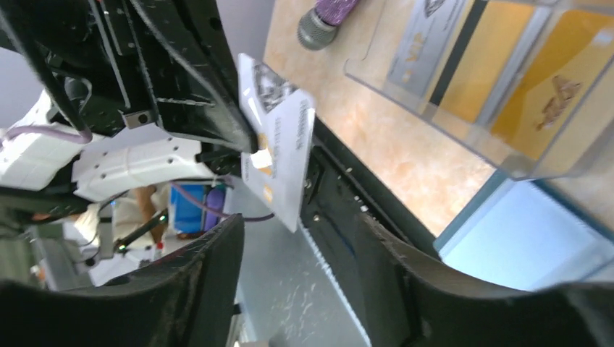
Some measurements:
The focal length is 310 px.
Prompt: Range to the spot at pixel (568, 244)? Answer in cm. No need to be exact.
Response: 19

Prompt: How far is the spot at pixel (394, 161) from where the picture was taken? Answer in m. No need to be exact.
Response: 0.33

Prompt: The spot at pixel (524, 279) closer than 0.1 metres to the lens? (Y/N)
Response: N

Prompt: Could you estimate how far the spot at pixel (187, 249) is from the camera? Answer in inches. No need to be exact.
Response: 4

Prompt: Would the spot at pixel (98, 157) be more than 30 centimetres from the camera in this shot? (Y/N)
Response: Y

